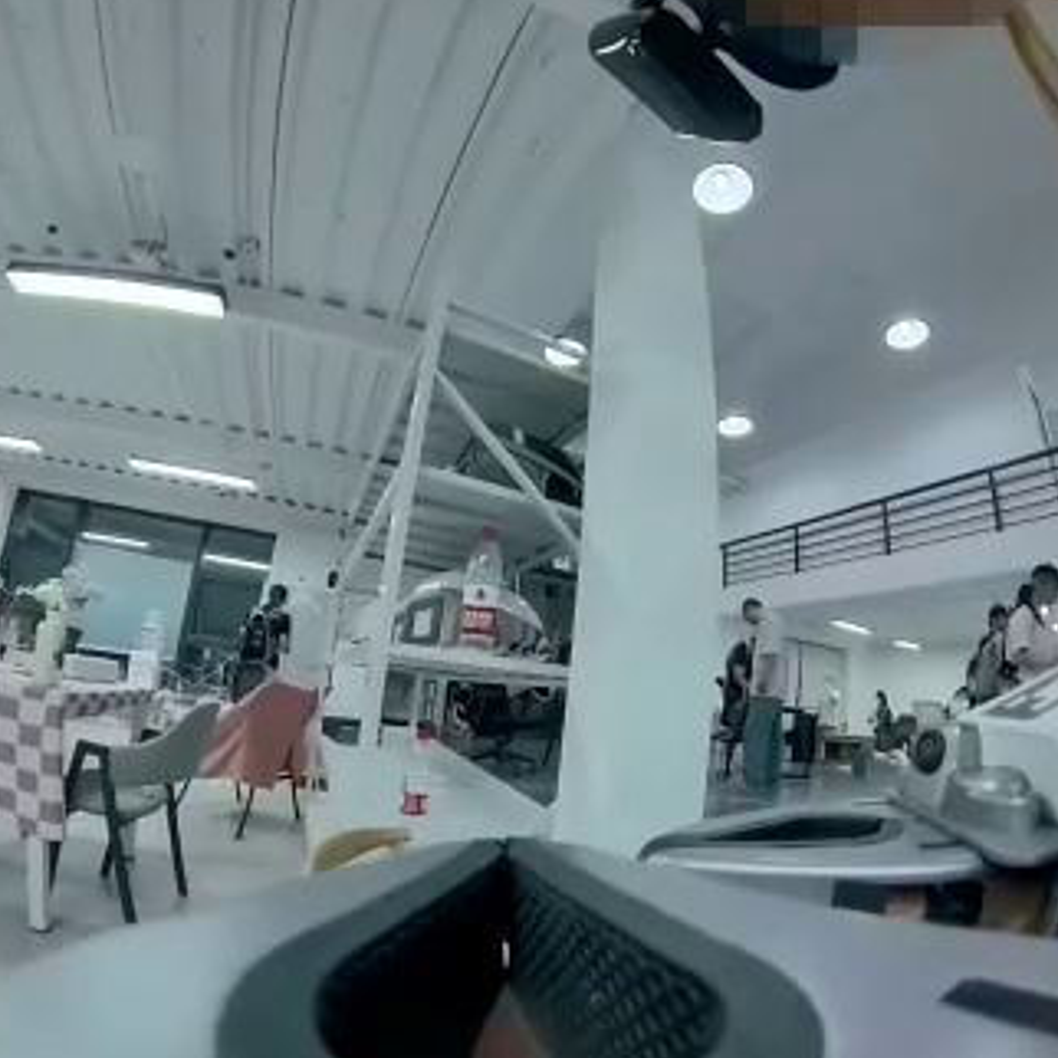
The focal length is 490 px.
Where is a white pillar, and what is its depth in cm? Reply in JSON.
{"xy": [648, 570], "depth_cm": 102.5}
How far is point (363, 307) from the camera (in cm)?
243.8
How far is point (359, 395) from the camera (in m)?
3.341
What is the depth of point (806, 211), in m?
3.212
